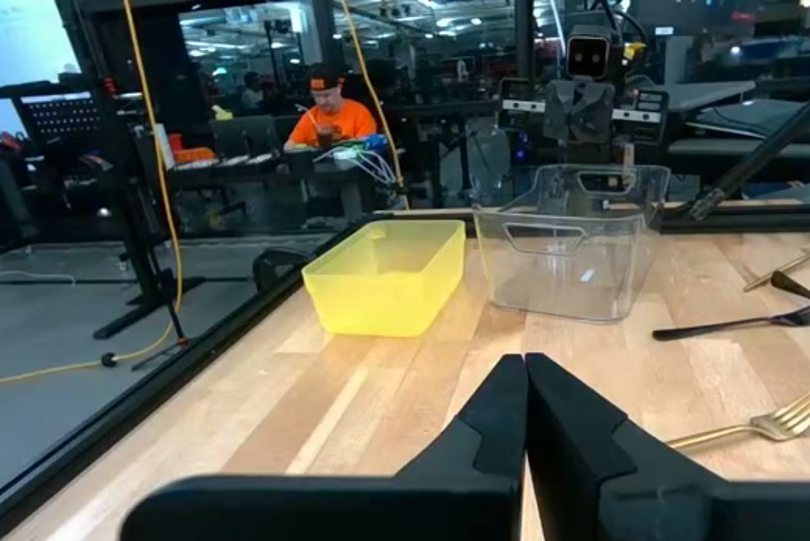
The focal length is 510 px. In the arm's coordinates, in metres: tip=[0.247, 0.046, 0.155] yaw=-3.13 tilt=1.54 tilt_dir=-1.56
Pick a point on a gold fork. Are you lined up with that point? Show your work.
Gold fork: pixel (782, 426)
Going straight down, the gripper lands: below the picture
Gap right in the picture ≈ 0.186 m
Gap up in the picture ≈ 0.183 m
Picture right, in the arm's axes = (cos(yaw), sin(yaw)) = (cos(-3.13), sin(-3.13)) = (-1.000, -0.012)
Picture up, in the arm's axes = (-sin(yaw), cos(yaw)) = (0.012, -1.000)
Move = gap right * picture right + gap up * picture up = 0.186 * (-1.000, -0.012) + 0.183 * (0.012, -1.000) = (-0.184, -0.185) m
Target = tip + move = (0.247, 0.046) + (-0.184, -0.185) = (0.063, -0.139) m
Length of the move = sqrt((-0.184)^2 + (-0.185)^2) = 0.261 m
Lined up (within 0.02 m)? 0.261 >= 0.02, so no
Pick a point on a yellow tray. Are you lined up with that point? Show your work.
Yellow tray: pixel (380, 281)
Going straight down, the gripper lands: below the picture
Gap right in the picture ≈ -0.103 m
Gap up in the picture ≈ 0.341 m
Picture right, in the arm's axes = (cos(yaw), sin(yaw)) = (cos(-3.13), sin(-3.13)) = (-1.000, -0.012)
Picture up, in the arm's axes = (-sin(yaw), cos(yaw)) = (0.012, -1.000)
Move = gap right * picture right + gap up * picture up = -0.103 * (-1.000, -0.012) + 0.341 * (0.012, -1.000) = (0.107, -0.340) m
Target = tip + move = (0.247, 0.046) + (0.107, -0.340) = (0.354, -0.294) m
Length of the move = sqrt(0.107^2 + (-0.340)^2) = 0.356 m
Lined up (within 0.02 m)? 0.356 >= 0.02, so no
